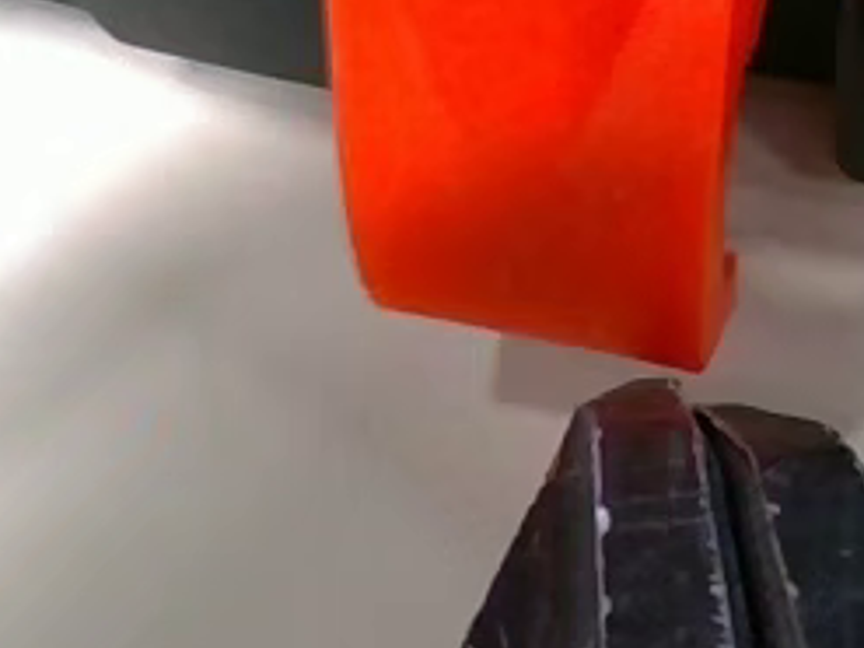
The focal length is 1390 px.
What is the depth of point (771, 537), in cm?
8.0
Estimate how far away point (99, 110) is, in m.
0.139
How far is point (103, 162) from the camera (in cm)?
13.6
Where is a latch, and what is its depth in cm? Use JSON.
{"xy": [540, 75], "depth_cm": 8.3}
